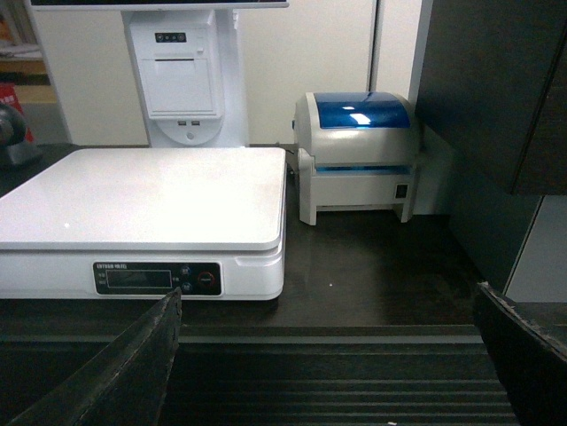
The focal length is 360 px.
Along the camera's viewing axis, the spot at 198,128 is 64.8cm out.
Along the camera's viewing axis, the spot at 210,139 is 67.0cm out.
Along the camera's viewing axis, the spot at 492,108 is 30.2cm out.
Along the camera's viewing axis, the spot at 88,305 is 39.9cm out.
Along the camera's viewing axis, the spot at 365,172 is 51.2cm out.
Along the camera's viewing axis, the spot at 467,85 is 34.3cm out.
